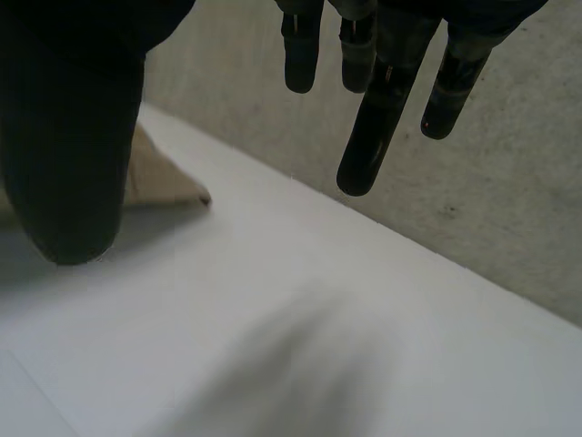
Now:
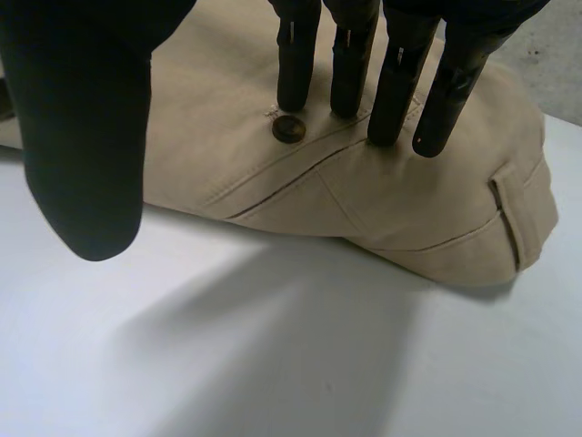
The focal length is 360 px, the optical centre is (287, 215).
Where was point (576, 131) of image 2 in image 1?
[492, 290]
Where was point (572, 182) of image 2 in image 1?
[488, 364]
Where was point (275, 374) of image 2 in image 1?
out of view
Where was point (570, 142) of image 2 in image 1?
[486, 305]
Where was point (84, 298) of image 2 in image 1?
out of view
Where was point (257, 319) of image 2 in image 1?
out of view
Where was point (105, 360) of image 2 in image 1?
out of view
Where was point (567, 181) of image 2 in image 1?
[483, 362]
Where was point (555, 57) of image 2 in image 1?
[468, 215]
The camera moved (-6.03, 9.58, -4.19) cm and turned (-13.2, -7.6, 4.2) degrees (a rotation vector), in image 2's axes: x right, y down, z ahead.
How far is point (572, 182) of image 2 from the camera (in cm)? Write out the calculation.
Same point in image 1: (488, 364)
Lens distortion: small
Without the rotation = (488, 364) rotated by (13.2, 7.6, -4.2) degrees = (548, 266)
Shift in y = 266 - 182 = 84 px
Pixels from centre = 266 - 215 = 51 px
Depth = (focal length · move down - pixels from centre · move ahead) / shift = (360 · 9.58 - 51 · (-4.19)) / 84 = (3448.8 - (-213.69)) / 84 = 3662.49 / 84 = 43.6 cm
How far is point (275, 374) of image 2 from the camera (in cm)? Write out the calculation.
Same point in image 1: out of view, so can't triangulate
Depth by eye ≈ 21.7 cm
